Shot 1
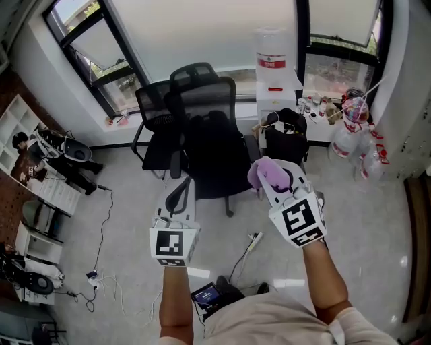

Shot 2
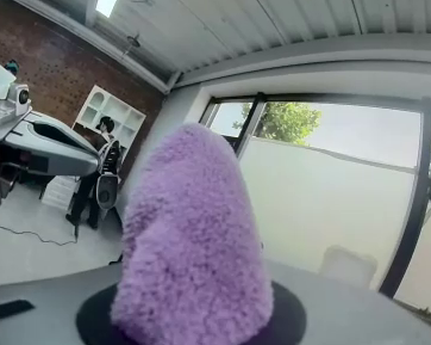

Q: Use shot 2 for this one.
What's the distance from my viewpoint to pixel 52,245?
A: ~4.5 ft
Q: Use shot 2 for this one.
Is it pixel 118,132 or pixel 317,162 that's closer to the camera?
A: Pixel 317,162
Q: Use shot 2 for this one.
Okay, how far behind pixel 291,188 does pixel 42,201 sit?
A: ~0.9 ft
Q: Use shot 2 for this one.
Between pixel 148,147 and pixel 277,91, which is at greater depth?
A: Pixel 148,147
